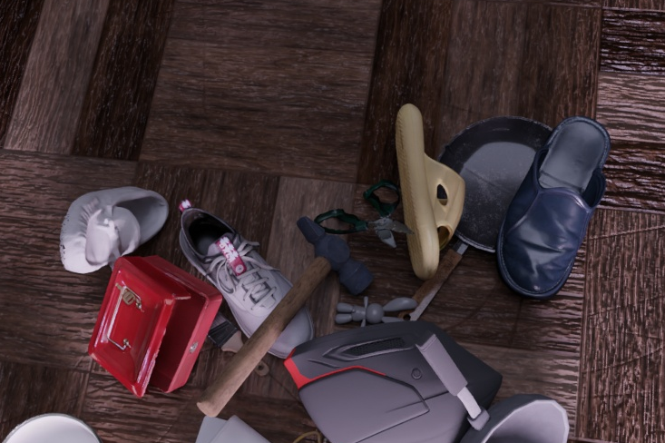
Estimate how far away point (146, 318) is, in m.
1.06
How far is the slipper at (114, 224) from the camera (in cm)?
112.7
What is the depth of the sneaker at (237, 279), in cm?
113.1
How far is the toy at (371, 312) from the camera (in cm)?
113.8
